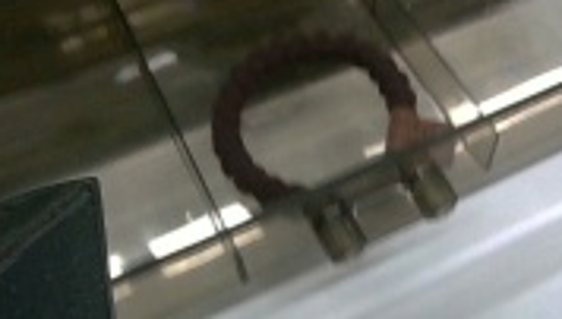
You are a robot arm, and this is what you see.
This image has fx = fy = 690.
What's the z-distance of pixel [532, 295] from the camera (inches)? Roughly 7.2 inches
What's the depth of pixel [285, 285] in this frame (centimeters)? Roughly 19.6 centimeters
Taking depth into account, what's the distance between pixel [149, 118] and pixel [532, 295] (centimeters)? Roughly 13.2 centimeters
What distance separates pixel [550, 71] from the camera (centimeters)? Roughly 23.6 centimeters
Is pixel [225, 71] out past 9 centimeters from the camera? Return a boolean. True
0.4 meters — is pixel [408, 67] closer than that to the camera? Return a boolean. True
